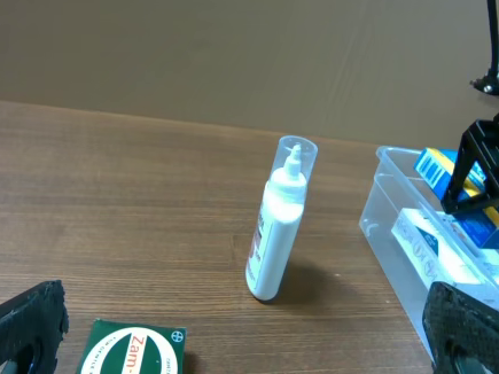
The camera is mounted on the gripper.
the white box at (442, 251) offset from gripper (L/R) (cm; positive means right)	15.7
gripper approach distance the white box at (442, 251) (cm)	16.7
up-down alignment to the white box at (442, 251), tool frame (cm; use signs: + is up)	-11.9
